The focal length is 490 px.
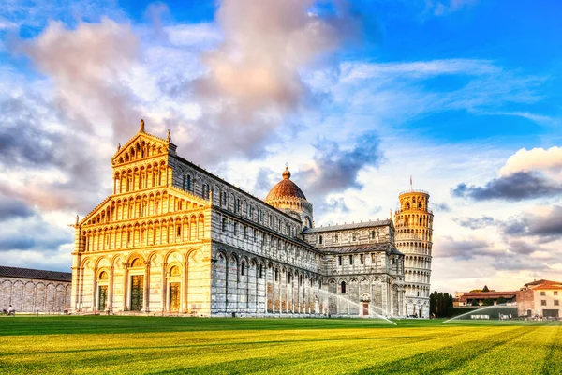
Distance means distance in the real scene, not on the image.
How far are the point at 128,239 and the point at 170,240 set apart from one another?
258 inches

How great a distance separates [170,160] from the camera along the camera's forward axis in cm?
5653

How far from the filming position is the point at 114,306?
57.5 m

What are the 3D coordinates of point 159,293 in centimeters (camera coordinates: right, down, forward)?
(-1336, 1171, 5441)

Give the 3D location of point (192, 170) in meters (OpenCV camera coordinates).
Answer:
(-10.91, -2.14, 60.91)

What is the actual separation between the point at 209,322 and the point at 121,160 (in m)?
33.9

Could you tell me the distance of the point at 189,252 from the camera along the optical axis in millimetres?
52906

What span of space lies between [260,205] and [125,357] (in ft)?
211

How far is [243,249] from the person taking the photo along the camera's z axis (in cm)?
5781

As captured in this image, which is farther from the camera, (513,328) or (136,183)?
(136,183)

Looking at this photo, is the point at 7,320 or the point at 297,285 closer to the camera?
the point at 7,320

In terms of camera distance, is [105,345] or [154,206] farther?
[154,206]

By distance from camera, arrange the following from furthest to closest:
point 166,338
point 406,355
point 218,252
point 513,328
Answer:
point 218,252, point 513,328, point 166,338, point 406,355

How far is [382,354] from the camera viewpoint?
41.5ft

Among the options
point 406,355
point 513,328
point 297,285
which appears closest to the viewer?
point 406,355

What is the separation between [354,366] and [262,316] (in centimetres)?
5115

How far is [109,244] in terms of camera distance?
59.7m

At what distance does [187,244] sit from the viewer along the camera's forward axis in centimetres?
5303

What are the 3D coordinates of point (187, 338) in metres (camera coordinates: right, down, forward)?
(-3.23, 5.25, 17.14)

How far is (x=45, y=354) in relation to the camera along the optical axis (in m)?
11.9

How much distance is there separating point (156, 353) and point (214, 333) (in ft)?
28.5

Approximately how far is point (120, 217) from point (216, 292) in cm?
1659

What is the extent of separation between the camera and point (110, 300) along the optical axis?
57.9 metres
